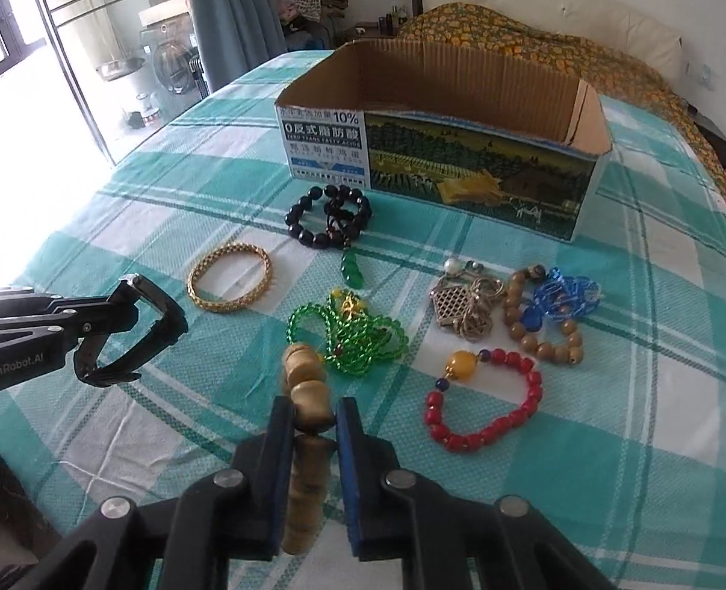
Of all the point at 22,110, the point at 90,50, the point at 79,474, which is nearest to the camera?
the point at 79,474

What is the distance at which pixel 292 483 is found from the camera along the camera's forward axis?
0.100 meters

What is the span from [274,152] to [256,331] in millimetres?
242

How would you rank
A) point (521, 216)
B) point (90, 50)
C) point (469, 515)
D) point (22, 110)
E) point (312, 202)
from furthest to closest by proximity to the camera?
1. point (90, 50)
2. point (22, 110)
3. point (312, 202)
4. point (521, 216)
5. point (469, 515)

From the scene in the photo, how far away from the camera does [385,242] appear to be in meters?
0.287

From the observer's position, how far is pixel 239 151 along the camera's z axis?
0.400 m

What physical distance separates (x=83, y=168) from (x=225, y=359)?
1907 mm

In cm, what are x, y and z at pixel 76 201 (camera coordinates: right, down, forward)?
(-37.8, -13.3, 37.6)

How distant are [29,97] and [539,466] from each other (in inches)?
91.94

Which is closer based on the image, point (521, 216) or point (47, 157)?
point (521, 216)

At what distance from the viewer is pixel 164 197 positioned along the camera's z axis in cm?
35.2

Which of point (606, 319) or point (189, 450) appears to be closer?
point (189, 450)

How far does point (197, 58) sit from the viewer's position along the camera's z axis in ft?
5.046

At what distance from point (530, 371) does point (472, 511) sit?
16.0cm

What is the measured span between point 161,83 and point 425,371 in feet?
9.307

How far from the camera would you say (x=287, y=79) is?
22.37 inches

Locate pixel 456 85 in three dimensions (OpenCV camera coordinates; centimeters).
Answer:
(12.1, -25.3, 38.9)

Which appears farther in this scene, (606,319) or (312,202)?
(312,202)

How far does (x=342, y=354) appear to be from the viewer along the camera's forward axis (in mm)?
210

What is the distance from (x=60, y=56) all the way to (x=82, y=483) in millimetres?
1690

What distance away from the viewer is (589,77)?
138.2 centimetres

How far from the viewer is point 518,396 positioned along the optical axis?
20.2 cm

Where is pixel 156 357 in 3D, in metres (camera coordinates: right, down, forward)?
(-0.142, 0.043, 0.226)
